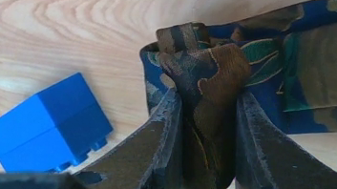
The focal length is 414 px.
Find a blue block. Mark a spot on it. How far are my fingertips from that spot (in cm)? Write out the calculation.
Where the fingertips would meet: pixel (211, 98), depth ~ 14.9 cm
Blue block: pixel (47, 125), depth ~ 20.9 cm
Forward = object depth - fingertip depth = 20.9 - 14.9 = 6.0 cm
Right of the fingertips ~ -8.4 cm
Down from the fingertips ~ 2.1 cm
Total distance = sqrt(forward**2 + right**2 + down**2) = sqrt(6.0**2 + (-8.4)**2 + 2.1**2) = 10.5 cm
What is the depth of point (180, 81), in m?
0.125
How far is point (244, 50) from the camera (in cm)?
13.6
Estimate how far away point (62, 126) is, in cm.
21.0
